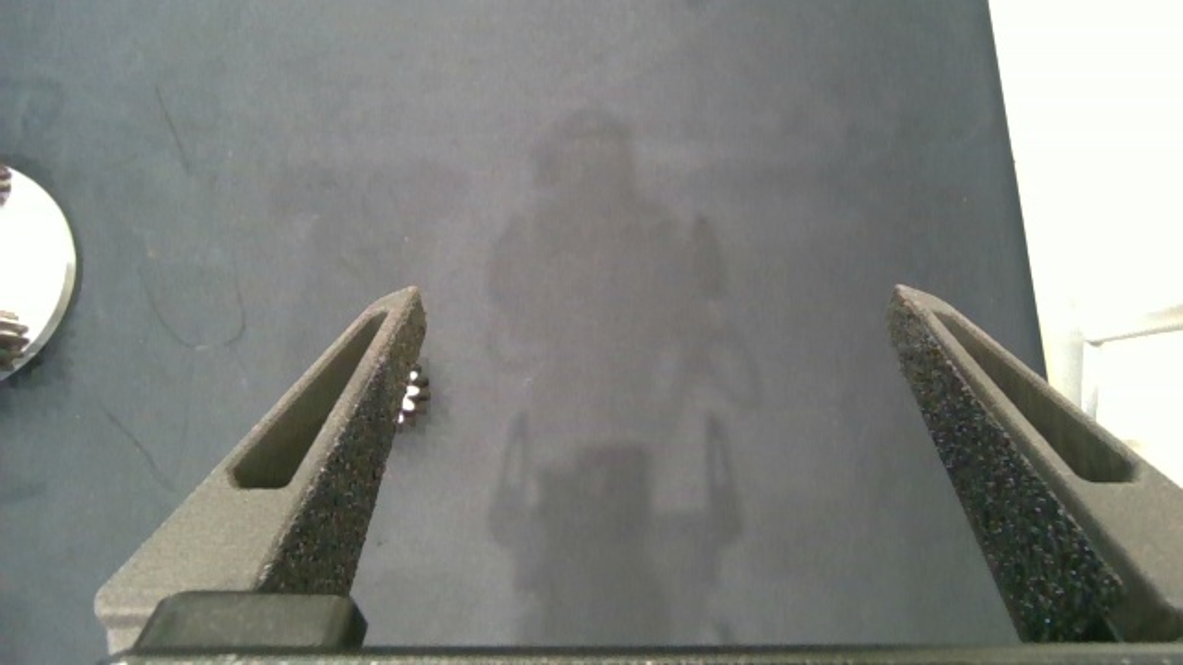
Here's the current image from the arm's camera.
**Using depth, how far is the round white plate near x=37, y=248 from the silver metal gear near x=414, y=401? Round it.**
roughly 0.23 m

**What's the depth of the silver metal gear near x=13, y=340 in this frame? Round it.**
roughly 0.31 m

